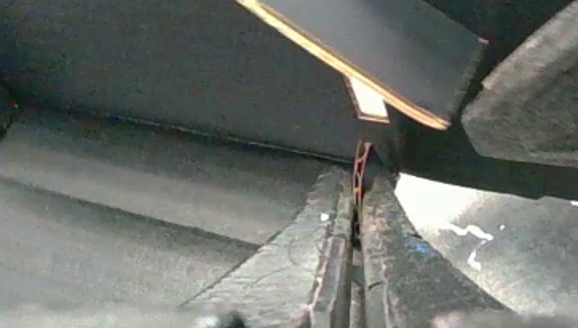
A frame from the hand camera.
Input: Camera distance of point (125, 72), in m? Answer in JSON.
Output: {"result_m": 0.166}
Input: Say whether point (8, 4) is located less than 0.1 m from the camera that shot this. Answer in JSON.
Output: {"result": false}
Input: Can you tell me whether point (96, 256) or point (360, 130) is closer to the camera? Answer in JSON.
Output: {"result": "point (360, 130)"}
